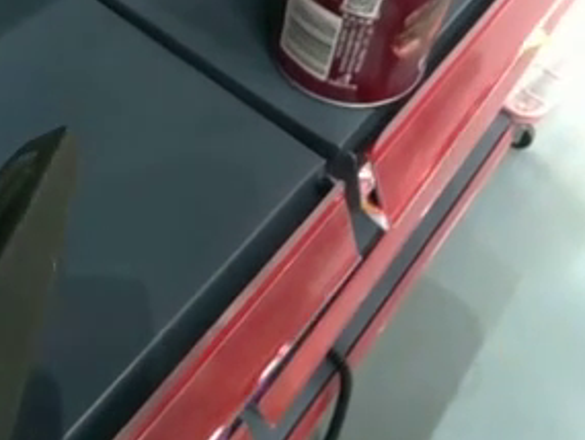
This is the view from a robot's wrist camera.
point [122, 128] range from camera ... 25.4 centimetres.
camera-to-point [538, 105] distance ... 150.1 centimetres.
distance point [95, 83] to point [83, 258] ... 7.5 centimetres.
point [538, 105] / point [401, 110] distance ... 133.9 centimetres.
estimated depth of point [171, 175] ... 24.7 centimetres.
